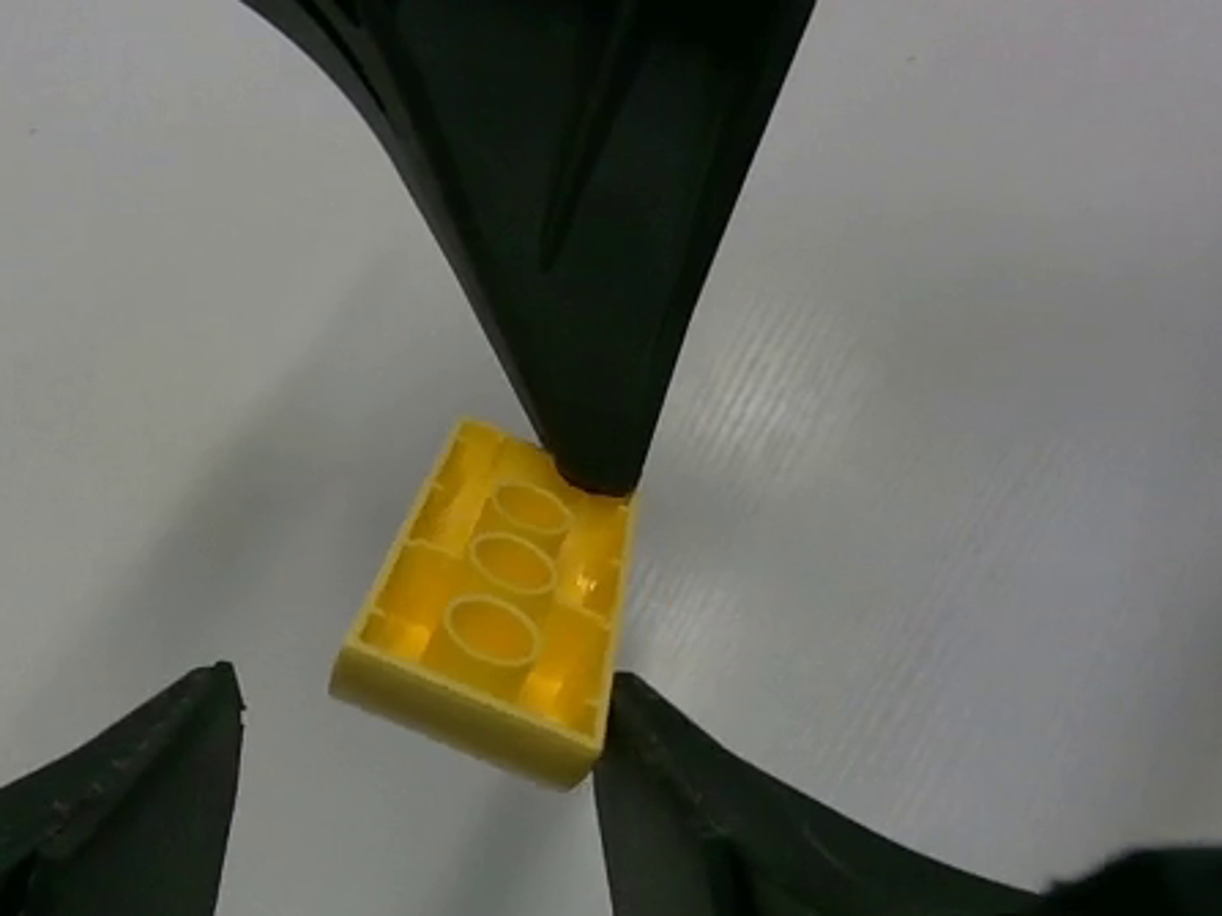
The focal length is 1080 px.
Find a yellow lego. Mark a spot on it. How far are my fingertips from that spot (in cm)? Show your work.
Where the fingertips would meet: at (410, 698), depth ≈ 14.9 cm
Yellow lego: at (482, 643), depth ≈ 14.0 cm
Forward = object depth - fingertip depth = 14.0 - 14.9 = -0.9 cm
Right of the fingertips ≈ 1.0 cm
Down from the fingertips ≈ -0.8 cm
Distance = √(forward² + right² + down²) = √((-0.9)² + 1.0² + (-0.8)²) = 1.6 cm
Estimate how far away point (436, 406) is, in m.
0.411
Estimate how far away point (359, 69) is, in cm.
16.6
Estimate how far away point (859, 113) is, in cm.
42.9
